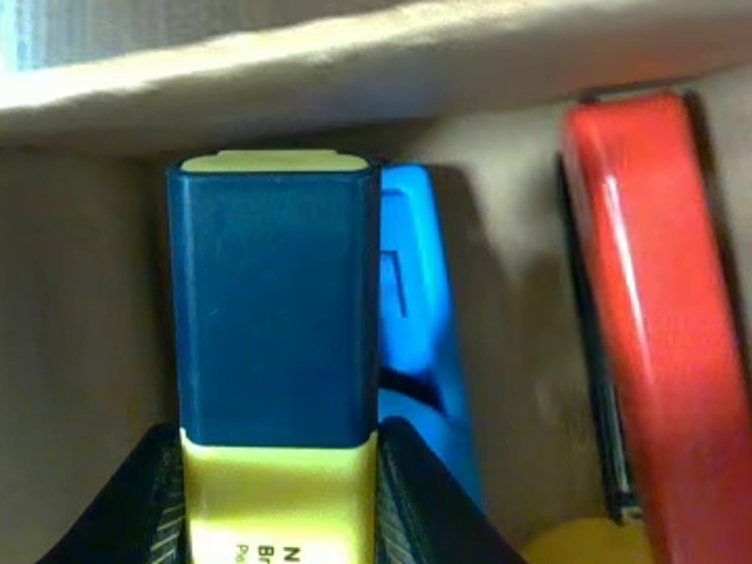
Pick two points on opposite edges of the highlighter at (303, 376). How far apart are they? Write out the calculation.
Real size: about 2.3 cm
Opposite edges: (178, 376), (377, 376)
Size in pixels = 377 - 178 = 199 px
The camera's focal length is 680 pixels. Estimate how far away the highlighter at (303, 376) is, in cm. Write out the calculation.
Depth = focal length * real size / size in pixels = 680 * 2.3 / 199 = 7.9 cm
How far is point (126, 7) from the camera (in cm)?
17.3
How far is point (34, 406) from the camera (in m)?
0.102
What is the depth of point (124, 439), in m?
0.128
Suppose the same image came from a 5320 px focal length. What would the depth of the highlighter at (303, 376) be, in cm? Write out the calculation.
Depth = focal length * real size / size in pixels = 5320 * 2.3 / 199 = 61.5 cm
